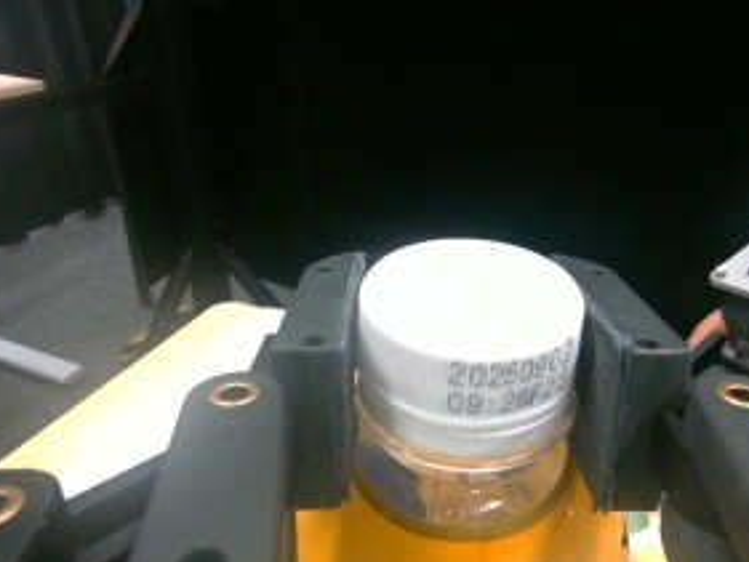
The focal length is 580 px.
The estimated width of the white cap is 3 cm.
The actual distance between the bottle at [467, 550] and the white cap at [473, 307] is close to 4 cm.
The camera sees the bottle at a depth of 9 cm.
